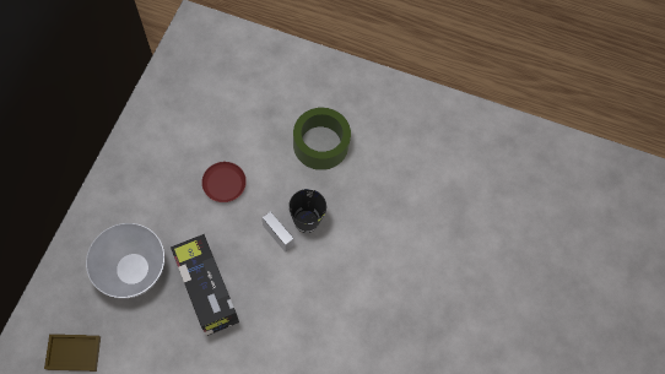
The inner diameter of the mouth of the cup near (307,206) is 62 millimetres.
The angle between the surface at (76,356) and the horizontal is 0 deg.
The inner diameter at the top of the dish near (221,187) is 79 millimetres.
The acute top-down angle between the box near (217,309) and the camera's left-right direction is 65 deg.
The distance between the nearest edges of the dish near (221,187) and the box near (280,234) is 67 millimetres.
